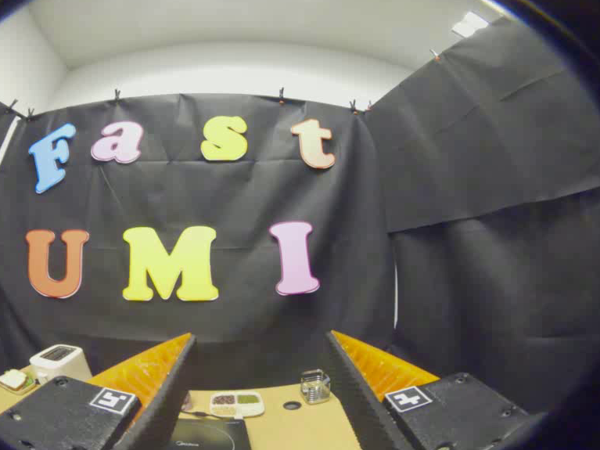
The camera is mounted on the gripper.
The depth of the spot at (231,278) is 889 millimetres.
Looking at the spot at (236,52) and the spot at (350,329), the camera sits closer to the spot at (350,329).
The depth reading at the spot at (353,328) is 946 millimetres.
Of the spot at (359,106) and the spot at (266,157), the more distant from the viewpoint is the spot at (359,106).
